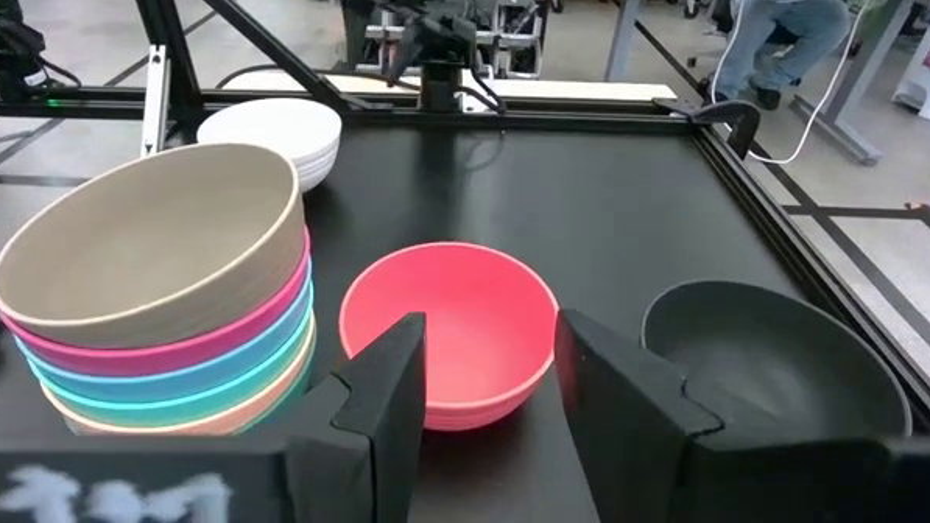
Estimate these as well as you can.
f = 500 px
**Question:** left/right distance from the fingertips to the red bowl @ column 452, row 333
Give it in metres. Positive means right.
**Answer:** -0.003

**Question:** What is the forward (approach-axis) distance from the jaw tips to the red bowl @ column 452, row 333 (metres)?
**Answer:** 0.250

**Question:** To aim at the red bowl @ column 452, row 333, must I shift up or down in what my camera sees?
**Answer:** down

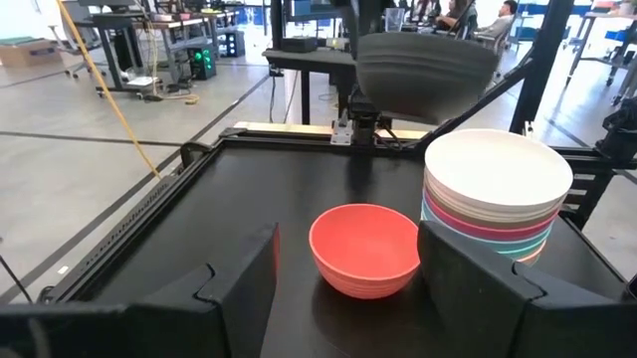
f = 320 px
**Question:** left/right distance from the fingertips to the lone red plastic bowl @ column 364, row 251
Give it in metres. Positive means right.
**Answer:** 0.052

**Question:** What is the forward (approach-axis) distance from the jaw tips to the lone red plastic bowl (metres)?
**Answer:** 0.311

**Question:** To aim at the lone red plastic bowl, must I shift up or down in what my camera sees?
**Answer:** down

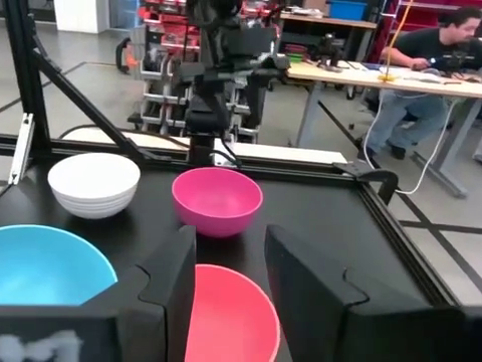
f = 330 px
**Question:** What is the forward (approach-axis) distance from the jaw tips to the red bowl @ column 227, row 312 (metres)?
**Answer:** 0.210

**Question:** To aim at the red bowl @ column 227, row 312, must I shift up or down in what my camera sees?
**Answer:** down

